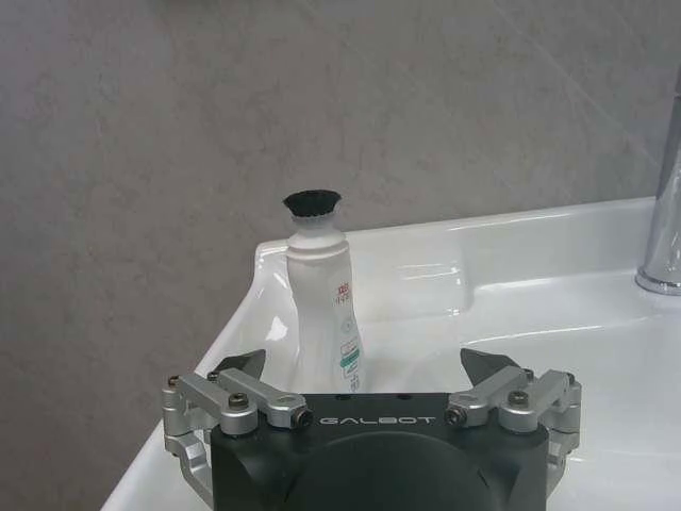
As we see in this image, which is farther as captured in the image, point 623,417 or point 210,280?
point 210,280

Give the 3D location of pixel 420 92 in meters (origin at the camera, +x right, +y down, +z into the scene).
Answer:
(0.075, -0.162, 0.399)

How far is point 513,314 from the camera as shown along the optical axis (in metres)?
0.376

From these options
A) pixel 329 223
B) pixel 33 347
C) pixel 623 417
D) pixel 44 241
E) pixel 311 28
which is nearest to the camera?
pixel 329 223

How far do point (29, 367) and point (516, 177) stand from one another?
643 mm

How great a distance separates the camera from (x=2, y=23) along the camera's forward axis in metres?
0.403

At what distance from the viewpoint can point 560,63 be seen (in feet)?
1.255

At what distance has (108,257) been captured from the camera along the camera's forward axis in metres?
0.481

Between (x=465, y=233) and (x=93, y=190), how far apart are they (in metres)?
0.403

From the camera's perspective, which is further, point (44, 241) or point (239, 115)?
point (44, 241)

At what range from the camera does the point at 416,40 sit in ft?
1.259

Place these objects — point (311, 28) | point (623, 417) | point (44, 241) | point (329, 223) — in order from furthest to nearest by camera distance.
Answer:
point (44, 241)
point (311, 28)
point (623, 417)
point (329, 223)

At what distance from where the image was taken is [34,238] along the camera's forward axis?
47.9 centimetres

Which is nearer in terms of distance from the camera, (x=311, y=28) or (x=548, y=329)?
(x=548, y=329)

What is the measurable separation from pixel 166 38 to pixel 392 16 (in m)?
0.216

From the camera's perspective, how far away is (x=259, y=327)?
0.351m

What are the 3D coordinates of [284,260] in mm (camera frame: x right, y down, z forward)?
(-60, -1, 433)

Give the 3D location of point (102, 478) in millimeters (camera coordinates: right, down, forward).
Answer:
(-351, 319, 603)

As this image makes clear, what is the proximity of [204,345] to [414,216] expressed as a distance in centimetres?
29.9

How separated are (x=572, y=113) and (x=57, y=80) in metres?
0.512

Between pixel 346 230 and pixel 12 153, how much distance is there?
372mm

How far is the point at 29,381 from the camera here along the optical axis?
55.1cm

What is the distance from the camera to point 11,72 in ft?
1.371
